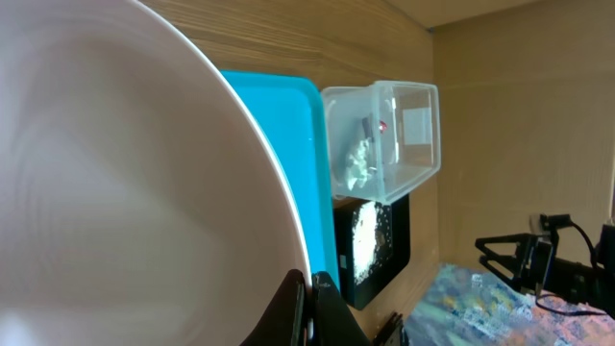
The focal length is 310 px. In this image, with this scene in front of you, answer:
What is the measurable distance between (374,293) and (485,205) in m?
0.629

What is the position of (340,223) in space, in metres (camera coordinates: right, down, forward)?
(0.055, 0.084, 0.534)

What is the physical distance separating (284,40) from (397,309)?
68.2 centimetres

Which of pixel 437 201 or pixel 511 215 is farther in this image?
pixel 437 201

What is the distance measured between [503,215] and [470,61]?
49.7 cm

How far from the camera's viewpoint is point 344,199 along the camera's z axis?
571 mm

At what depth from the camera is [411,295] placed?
867mm

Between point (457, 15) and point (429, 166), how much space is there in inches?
19.00

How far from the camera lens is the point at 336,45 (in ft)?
1.796

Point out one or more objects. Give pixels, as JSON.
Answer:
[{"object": "plate", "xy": [114, 192]}]

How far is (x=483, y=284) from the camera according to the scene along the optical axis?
106.3cm

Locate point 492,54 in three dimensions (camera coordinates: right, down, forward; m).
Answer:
(0.550, -0.359, 0.926)

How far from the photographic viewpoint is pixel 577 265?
463 millimetres

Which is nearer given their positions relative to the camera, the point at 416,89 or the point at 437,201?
the point at 416,89

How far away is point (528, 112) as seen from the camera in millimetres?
900

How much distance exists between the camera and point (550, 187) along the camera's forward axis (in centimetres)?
90.1

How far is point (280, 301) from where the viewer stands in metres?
0.072

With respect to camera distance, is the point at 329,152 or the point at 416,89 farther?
the point at 416,89
